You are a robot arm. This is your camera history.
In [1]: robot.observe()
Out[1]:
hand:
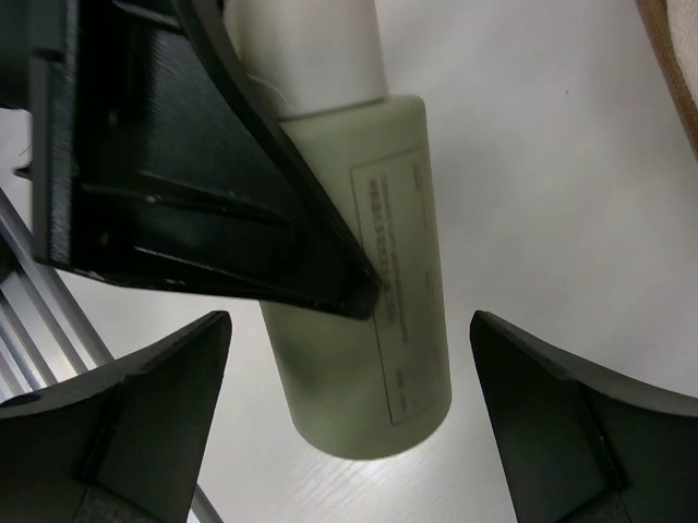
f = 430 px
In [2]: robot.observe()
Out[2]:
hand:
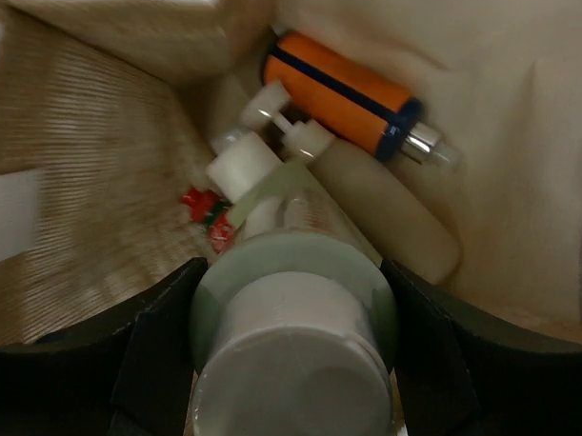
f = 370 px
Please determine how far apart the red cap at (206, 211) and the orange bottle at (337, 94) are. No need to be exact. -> It's about 0.13 metres.
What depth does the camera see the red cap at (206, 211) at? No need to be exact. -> It's roughly 0.28 metres from the lens.
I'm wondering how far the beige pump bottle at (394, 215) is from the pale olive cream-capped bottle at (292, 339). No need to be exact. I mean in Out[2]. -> The distance is about 0.22 metres.
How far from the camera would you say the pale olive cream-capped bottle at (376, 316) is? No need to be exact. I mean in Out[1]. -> I'd estimate 0.13 metres.
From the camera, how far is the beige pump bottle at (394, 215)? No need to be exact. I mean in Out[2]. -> About 0.28 metres.
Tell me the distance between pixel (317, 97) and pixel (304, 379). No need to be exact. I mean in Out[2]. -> My estimate is 0.25 metres.
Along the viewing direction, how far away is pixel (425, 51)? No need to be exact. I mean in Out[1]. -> I'd estimate 0.34 metres.
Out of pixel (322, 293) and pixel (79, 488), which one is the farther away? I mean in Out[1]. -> Farther: pixel (322, 293)
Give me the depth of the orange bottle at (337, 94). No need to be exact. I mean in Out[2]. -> It's 0.29 metres away.
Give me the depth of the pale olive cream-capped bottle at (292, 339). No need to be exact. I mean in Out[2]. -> Roughly 0.08 metres from the viewpoint.
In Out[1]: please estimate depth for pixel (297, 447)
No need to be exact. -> 0.31 metres from the camera.
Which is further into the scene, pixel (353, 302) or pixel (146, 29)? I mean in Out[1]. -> Farther: pixel (353, 302)
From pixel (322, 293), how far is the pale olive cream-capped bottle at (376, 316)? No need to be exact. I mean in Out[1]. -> It's about 0.02 metres.
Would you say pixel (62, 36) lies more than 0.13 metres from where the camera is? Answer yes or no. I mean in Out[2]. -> yes
